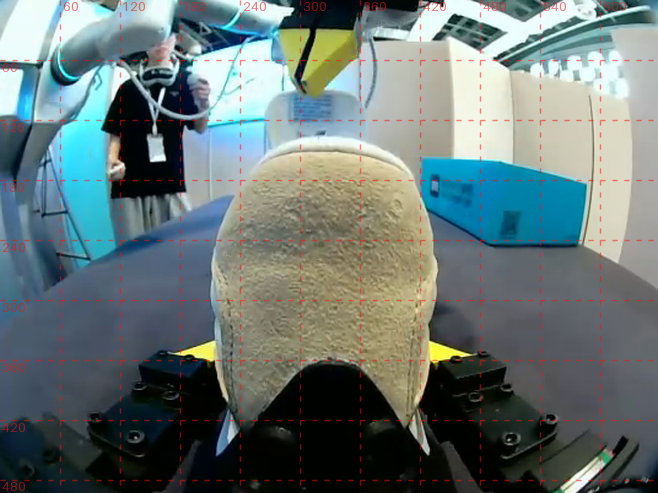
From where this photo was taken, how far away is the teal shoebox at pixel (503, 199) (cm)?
Its depth is about 34.7 cm.
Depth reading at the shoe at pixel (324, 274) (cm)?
Around 7.2 cm.
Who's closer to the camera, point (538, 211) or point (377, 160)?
Point (377, 160) is the nearer one.
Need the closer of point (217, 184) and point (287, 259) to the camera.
That would be point (287, 259).
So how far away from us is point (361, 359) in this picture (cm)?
Somewhere near 6.8 cm.
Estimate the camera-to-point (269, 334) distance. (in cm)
Depth: 7.0 cm.
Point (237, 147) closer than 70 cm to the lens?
No.
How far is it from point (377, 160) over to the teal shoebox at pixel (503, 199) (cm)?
Best guess: 38.6 cm.
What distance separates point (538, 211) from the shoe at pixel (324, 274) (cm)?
My estimate is 48.0 cm.
